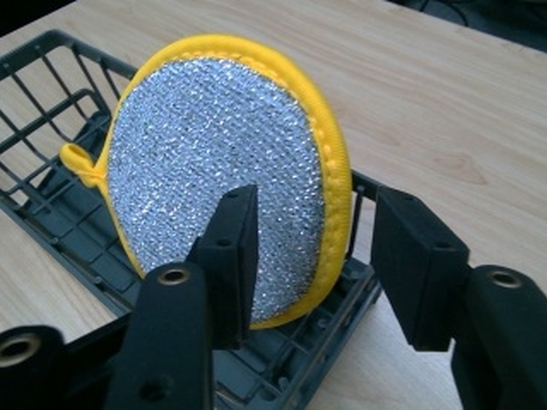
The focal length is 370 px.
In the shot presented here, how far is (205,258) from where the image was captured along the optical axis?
72 millimetres

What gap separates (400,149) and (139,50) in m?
0.283

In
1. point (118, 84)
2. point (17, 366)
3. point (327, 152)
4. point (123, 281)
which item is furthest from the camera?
point (118, 84)

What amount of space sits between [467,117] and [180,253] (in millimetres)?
255

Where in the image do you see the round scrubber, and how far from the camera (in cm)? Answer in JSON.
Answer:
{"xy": [224, 171], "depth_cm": 13.3}

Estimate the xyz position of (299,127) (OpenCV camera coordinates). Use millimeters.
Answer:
(9, -25, 119)

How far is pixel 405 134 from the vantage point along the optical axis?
28.6 centimetres

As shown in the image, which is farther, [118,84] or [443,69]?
[118,84]

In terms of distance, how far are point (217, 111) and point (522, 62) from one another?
32.4 centimetres

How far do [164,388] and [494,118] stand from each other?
0.318 metres

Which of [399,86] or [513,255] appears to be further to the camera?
[399,86]

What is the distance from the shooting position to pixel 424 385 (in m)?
0.188

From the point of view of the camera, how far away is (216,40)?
13.2 cm

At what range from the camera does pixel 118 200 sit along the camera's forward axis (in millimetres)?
165

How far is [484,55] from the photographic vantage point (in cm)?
33.3

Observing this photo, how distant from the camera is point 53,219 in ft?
0.792

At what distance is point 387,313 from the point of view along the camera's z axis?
21.1 cm

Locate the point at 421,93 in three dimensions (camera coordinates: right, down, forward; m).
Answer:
(0.126, -0.096, 0.311)
